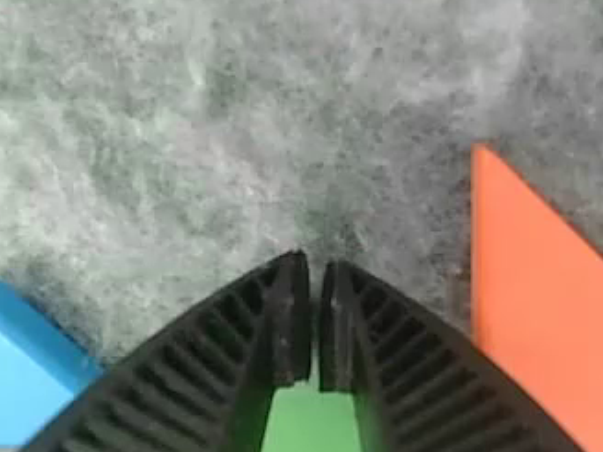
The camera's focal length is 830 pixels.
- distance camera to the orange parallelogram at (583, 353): 0.118 m
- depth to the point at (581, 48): 0.113 m
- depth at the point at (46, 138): 0.124 m
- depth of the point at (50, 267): 0.131 m
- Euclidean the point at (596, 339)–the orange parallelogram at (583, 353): 0.003 m
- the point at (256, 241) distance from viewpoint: 0.127 m
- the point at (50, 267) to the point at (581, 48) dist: 0.085 m
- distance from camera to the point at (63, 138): 0.124 m
